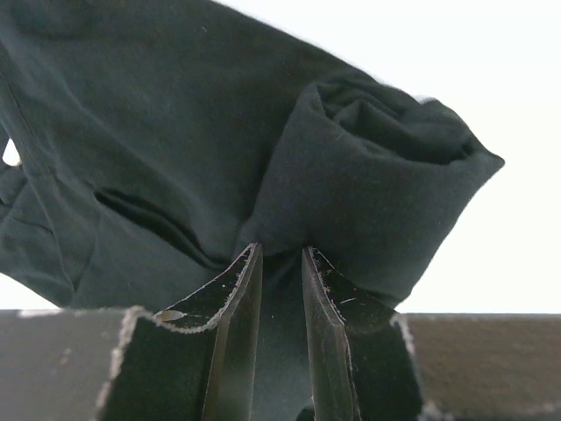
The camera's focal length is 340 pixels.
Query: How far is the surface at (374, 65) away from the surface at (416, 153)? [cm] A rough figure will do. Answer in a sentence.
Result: The surface at (374, 65) and the surface at (416, 153) sit about 4 cm from each other.
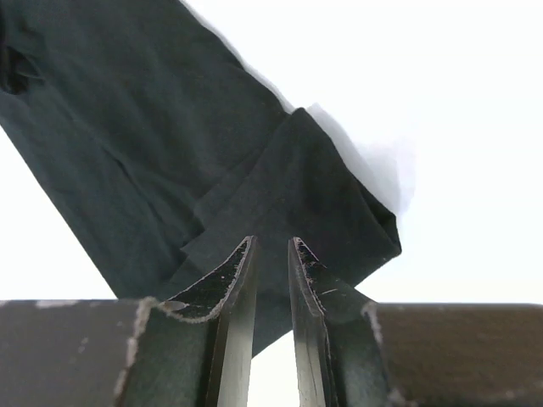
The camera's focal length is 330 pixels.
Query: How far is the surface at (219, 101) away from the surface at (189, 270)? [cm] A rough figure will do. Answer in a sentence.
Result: The surface at (219, 101) and the surface at (189, 270) sit about 12 cm from each other.
